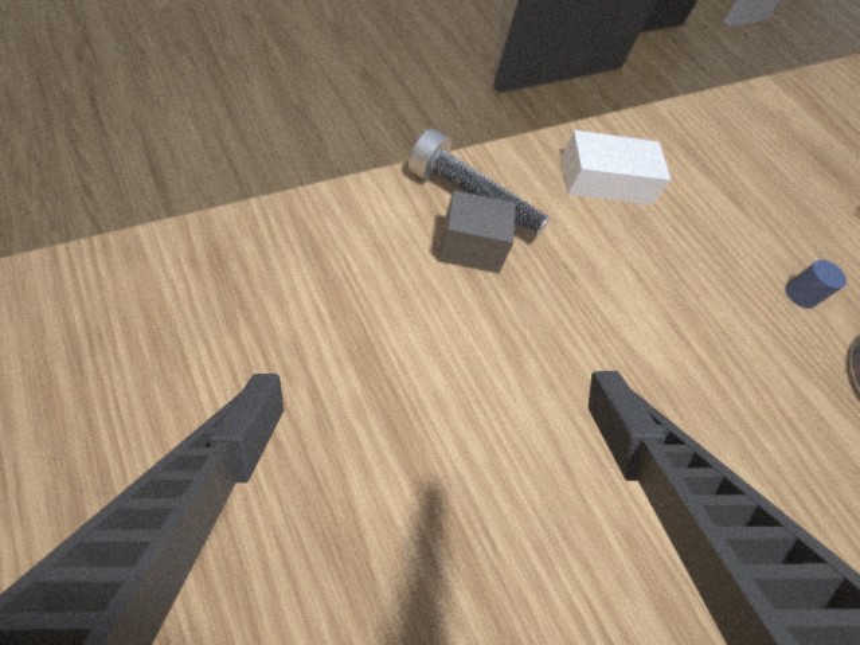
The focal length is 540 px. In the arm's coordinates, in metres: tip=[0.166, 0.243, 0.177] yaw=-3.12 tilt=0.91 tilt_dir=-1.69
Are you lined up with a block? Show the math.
Block: at (477, 231)
Spot straight below the gripper: (388, 498)
Error right in the image ≈ 0.042 m
Error up in the image ≈ 0.140 m
Image right, in the arm's axes = (cos(yaw), sin(yaw)) = (cos(-3.12), sin(-3.12)) = (-1.000, -0.022)
Image up, in the arm's axes = (-sin(yaw), cos(yaw)) = (0.022, -1.000)
Move = error right × image right + error up × image up = 0.042 × (-1.000, -0.022) + 0.140 × (0.022, -1.000) = (-0.039, -0.141) m
Goal = tip + move = (0.166, 0.243) + (-0.039, -0.141) = (0.127, 0.102) m
Length of the move = √((-0.039)² + (-0.141)²) = 0.146 m
Lined up (within 0.02 m)? 0.146 ≥ 0.02, so no
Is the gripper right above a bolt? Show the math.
Bolt: at (440, 160)
Spot straight below the gripper: (388, 498)
Error right in the image ≈ 0.023 m
Error up in the image ≈ 0.206 m
Image right, in the arm's axes = (cos(yaw), sin(yaw)) = (cos(-3.12), sin(-3.12)) = (-1.000, -0.022)
Image up, in the arm's axes = (-sin(yaw), cos(yaw)) = (0.022, -1.000)
Move = error right × image right + error up × image up = 0.023 × (-1.000, -0.022) + 0.206 × (0.022, -1.000) = (-0.018, -0.207) m
Goal = tip + move = (0.166, 0.243) + (-0.018, -0.207) = (0.148, 0.036) m
Length of the move = √((-0.018)² + (-0.207)²) = 0.208 m
Lined up (within 0.02 m)? 0.208 ≥ 0.02, so no
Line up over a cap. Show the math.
Cap: at (816, 284)
Spot straight below the gripper: (388, 498)
Error right in the image ≈ 0.264 m
Error up in the image ≈ 0.135 m
Image right, in the arm's axes = (cos(yaw), sin(yaw)) = (cos(-3.12), sin(-3.12)) = (-1.000, -0.022)
Image up, in the arm's axes = (-sin(yaw), cos(yaw)) = (0.022, -1.000)
Move = error right × image right + error up × image up = 0.264 × (-1.000, -0.022) + 0.135 × (0.022, -1.000) = (-0.261, -0.141) m
Goal = tip + move = (0.166, 0.243) + (-0.261, -0.141) = (-0.095, 0.102) m
Length of the move = √((-0.261)² + (-0.141)²) = 0.297 m
Lined up before the move (within 0.02 m)? 0.297 ≥ 0.02, so no
